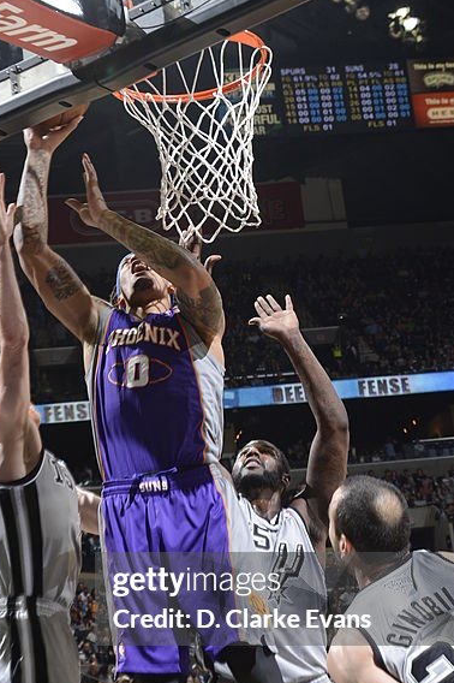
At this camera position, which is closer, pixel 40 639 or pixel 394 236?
pixel 40 639

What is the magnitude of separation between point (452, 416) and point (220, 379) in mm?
18507

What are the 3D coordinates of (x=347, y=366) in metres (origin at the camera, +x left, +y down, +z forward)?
(-2.19, 0.45, 19.75)

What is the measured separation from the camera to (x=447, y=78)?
1858 cm

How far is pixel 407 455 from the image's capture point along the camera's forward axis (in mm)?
19835

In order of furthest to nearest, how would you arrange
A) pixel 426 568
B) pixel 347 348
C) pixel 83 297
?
pixel 347 348 > pixel 83 297 > pixel 426 568

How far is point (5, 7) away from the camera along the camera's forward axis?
348 cm

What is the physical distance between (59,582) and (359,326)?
55.6ft

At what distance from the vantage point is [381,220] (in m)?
22.9

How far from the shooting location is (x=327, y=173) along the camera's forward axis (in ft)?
75.3

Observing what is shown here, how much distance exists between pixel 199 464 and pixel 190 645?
0.70 metres

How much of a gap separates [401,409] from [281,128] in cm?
735

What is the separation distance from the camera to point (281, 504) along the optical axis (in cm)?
515

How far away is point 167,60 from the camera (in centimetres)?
365

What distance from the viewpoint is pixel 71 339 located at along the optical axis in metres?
19.9

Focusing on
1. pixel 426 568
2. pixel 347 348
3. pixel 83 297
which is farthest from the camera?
pixel 347 348

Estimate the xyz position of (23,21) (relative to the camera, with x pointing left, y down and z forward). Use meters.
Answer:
(0.66, -1.03, 3.53)

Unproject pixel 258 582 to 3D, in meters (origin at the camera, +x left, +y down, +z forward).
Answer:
(-0.13, 0.95, 4.22)

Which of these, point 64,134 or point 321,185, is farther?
point 321,185

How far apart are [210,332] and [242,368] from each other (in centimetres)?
1516

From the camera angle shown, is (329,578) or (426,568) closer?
(426,568)

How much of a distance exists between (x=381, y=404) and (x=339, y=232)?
3.76 meters

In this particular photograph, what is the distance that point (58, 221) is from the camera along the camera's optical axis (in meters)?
19.1
